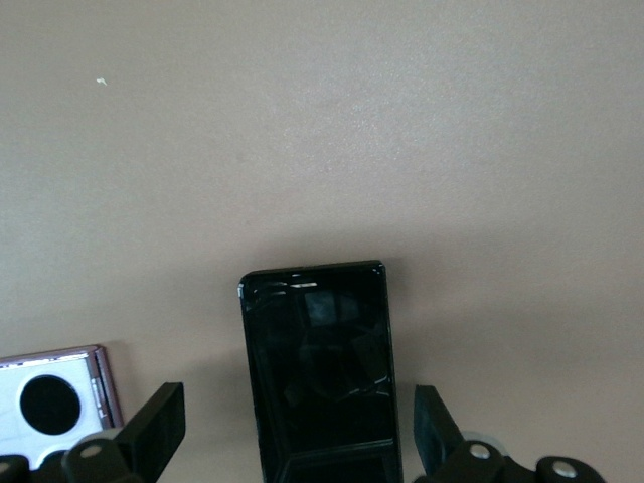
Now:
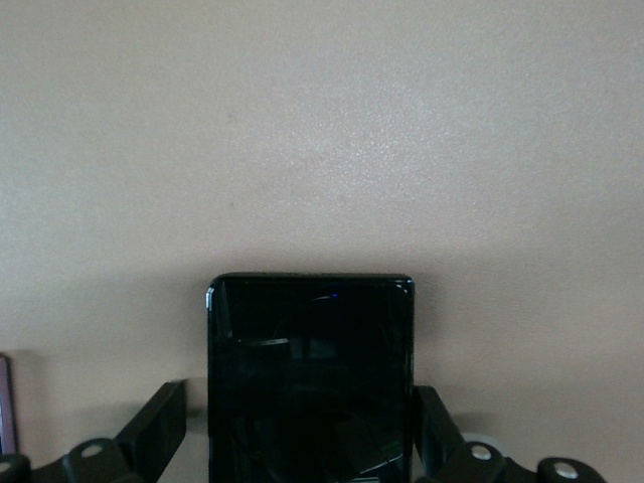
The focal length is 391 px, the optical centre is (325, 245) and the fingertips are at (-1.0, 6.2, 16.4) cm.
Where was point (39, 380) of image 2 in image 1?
[128, 361]
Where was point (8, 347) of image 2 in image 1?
[103, 340]
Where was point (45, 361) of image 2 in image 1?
[130, 347]
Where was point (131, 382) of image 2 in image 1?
[191, 357]
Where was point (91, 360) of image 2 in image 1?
[161, 344]
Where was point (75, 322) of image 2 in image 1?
[147, 317]
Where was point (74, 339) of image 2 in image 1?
[148, 330]
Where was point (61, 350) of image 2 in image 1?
[140, 338]
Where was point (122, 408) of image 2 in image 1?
[188, 375]
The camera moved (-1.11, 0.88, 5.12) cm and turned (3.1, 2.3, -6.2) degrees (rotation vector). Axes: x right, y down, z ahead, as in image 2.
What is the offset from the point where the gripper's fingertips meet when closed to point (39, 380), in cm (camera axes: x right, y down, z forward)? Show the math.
Match in image 1: (128, 361)
Lens distortion: small
Without the rotation = (128, 361) rotated by (-3.1, -2.3, 6.2) degrees = (91, 363)
Parallax in x = 91 − 39 = 52 px
Pixels from centre = 91 − 325 = -234 px
Depth = (focal length × move right − pixels from centre × move ahead) / parallax = (391 × (-1.11) − (-234) × 5.12) / 52 = (-434.01 − (-1198.08)) / 52 = 764.07 / 52 = 14.7 cm
Right of the camera = (x − centre x) × depth / focal length = (39 − 325) × 14.7 / 391 = -10.8 cm
Down from the camera = (y − centre y) × depth / focal length = (380 − 245) × 14.7 / 391 = 5.1 cm
From the fingertips = (right, down, depth) − fingertips = (-10.8, 5.1, 14.7) − (-1.0, 6.2, 16.4) = (-9.8, -1.1, -1.7) cm
Between the fingers? no
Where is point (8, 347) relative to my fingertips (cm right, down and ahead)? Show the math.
Match in image 1: (103, 340)
Lens distortion: small
Without the rotation = (103, 340) rotated by (-3.1, -2.3, 6.2) degrees = (68, 339)
Parallax in x = 68 − 8 = 60 px
Pixels from centre = 68 − 325 = -257 px
Depth = (focal length × move right − pixels from centre × move ahead) / parallax = (391 × (-1.11) − (-257) × 5.12) / 60 = (-434.01 − (-1315.84)) / 60 = 881.83 / 60 = 14.7 cm
Right of the camera = (x − centre x) × depth / focal length = (8 − 325) × 14.7 / 391 = -11.9 cm
Down from the camera = (y − centre y) × depth / focal length = (347 − 245) × 14.7 / 391 = 3.8 cm
From the fingertips = (right, down, depth) − fingertips = (-11.9, 3.8, 14.7) − (-1.0, 6.2, 16.4) = (-10.9, -2.4, -1.7) cm
Between the fingers? no
